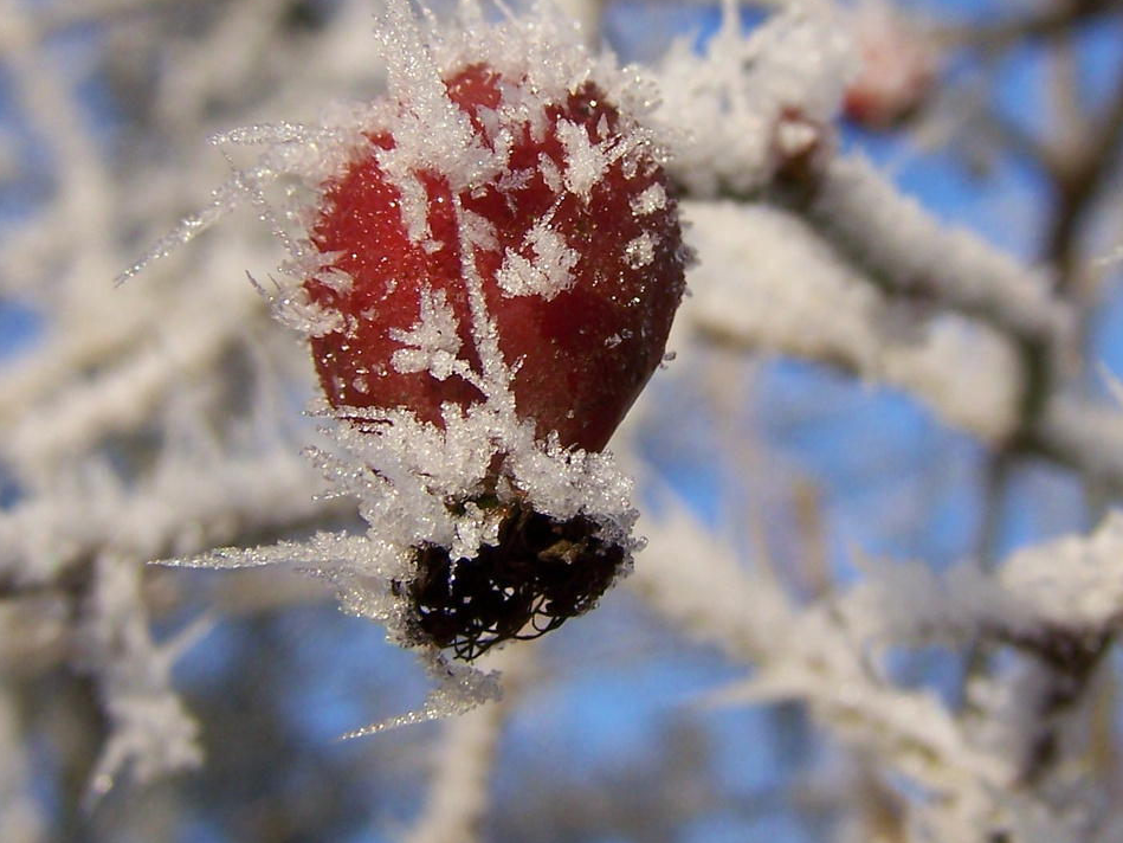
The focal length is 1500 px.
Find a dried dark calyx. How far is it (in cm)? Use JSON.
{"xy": [509, 583], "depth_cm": 5.2}
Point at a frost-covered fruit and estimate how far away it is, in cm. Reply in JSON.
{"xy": [522, 263], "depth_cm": 5.0}
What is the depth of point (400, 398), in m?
0.051
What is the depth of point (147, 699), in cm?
7.4
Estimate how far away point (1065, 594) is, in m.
0.068
